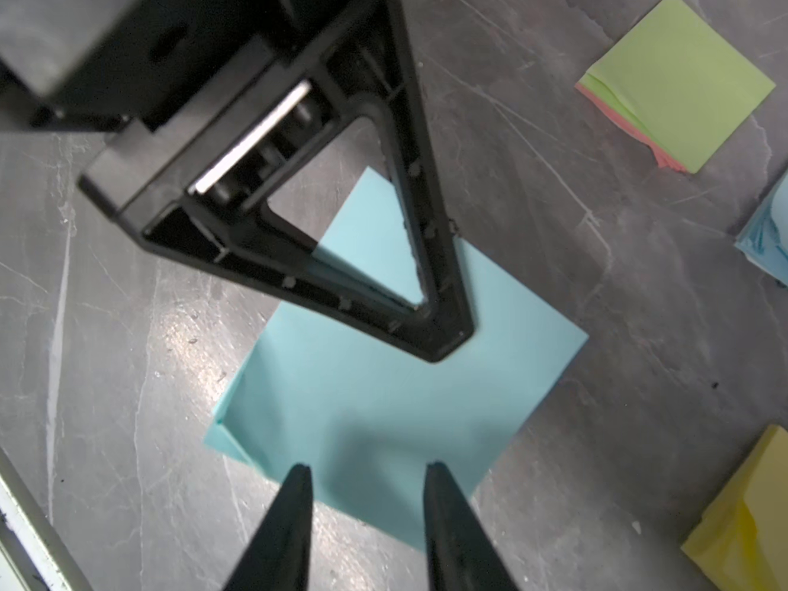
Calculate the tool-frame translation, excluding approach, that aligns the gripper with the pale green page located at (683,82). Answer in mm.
Right 177 millimetres, up 71 millimetres.
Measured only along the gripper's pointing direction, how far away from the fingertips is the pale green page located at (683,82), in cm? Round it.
18 centimetres.
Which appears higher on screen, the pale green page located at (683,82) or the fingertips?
The pale green page located at (683,82).
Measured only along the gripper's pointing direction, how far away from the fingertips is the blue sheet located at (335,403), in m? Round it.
0.02 metres.
